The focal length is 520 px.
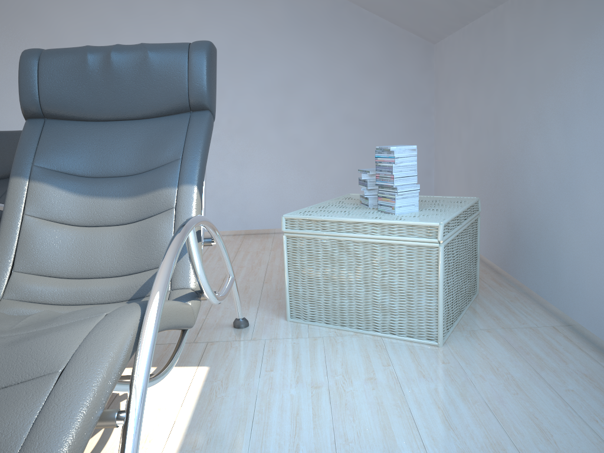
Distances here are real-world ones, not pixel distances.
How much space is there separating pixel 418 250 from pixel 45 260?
53.8 inches

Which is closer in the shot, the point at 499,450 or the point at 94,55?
the point at 499,450

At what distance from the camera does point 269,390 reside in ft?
6.03

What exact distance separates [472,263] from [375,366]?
92cm

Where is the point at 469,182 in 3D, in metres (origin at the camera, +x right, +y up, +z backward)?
(1.13, 0.30, -3.52)

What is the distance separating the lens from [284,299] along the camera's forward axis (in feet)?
9.14

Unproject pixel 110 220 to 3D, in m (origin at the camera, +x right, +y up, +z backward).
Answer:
(-0.66, 0.02, -1.81)

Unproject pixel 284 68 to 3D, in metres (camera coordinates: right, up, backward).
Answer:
(-0.15, 1.29, -4.28)

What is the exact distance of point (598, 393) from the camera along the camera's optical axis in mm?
1717

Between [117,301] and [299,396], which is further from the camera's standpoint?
[299,396]

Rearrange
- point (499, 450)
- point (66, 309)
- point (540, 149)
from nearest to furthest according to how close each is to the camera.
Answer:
point (499, 450), point (66, 309), point (540, 149)

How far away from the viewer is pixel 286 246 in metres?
2.41

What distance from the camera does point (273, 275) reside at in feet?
10.7

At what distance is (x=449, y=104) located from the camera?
3.92 m

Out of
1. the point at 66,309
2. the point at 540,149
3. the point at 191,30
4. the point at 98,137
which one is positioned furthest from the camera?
the point at 191,30

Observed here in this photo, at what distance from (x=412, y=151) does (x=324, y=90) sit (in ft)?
7.27

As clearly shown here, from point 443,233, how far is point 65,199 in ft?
4.71

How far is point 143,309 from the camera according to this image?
1100mm

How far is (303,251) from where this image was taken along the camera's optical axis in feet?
7.77

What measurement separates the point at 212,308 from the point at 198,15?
262cm

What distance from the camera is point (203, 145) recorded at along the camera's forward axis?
1.89m

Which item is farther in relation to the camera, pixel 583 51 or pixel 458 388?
pixel 583 51

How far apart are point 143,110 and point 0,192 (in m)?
0.98
